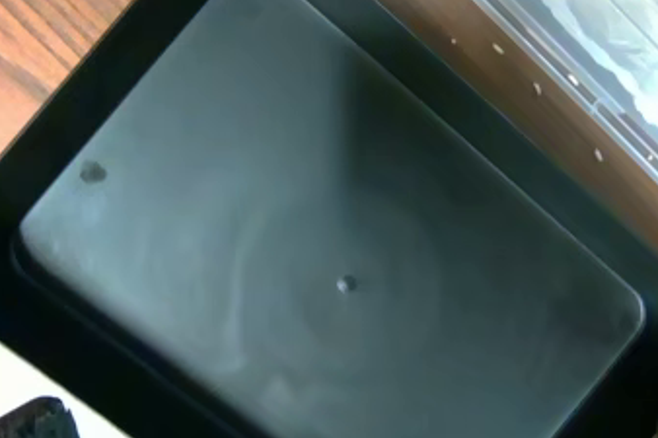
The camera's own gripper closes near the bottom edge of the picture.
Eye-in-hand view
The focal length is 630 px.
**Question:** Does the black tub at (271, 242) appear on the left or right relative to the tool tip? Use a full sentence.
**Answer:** Horizontally, the black tub at (271, 242) is offset from the gripper to the left.

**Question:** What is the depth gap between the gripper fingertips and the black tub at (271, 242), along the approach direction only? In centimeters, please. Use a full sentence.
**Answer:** The remaining forward travel before the fingers are even with the black tub at (271, 242) is 17.2 cm.

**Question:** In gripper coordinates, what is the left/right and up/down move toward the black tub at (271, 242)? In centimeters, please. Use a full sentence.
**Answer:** The sideways and vertical offset from the gripper's axis to the black tub at (271, 242) is 4.1 cm to the left and 6.5 cm down.

